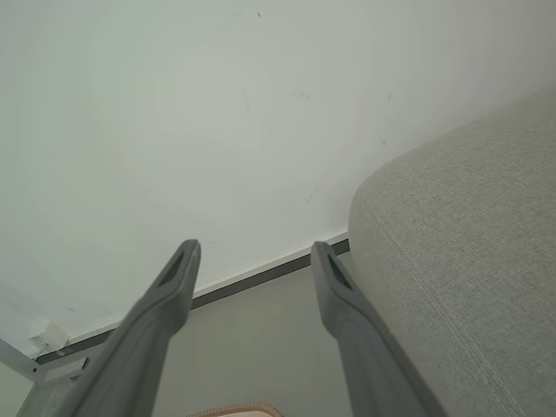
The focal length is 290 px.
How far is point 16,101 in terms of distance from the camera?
0.551 meters

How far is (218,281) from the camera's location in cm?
81.9

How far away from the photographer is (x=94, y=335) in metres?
0.873

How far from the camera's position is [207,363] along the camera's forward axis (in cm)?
67.9

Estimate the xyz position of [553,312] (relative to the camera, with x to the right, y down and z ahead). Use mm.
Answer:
(181, 68, 184)

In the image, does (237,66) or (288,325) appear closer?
(237,66)

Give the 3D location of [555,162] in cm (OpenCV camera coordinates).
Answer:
(24.8, -4.1, 26.2)

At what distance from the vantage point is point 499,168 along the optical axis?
29.4cm

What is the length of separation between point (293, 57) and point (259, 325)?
620 mm

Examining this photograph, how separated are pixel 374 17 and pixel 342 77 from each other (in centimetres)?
11.1

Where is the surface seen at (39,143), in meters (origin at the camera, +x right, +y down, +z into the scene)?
(-0.531, -0.146, 0.594)

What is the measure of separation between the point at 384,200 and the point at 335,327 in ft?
1.034

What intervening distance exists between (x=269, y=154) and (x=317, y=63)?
0.666 feet

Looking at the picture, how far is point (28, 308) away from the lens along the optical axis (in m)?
0.818

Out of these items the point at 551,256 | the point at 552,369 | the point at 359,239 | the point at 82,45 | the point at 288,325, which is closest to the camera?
the point at 552,369

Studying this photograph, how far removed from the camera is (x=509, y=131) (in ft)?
1.078

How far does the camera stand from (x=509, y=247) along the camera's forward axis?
23.0 centimetres

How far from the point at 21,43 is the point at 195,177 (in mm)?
411

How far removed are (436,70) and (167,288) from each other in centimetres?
69.6

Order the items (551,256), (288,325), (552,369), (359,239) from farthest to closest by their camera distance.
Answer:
(288,325) > (359,239) > (551,256) > (552,369)

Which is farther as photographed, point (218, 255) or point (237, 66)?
point (218, 255)

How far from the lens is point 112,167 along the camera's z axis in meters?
0.634

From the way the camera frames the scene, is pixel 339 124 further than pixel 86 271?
No
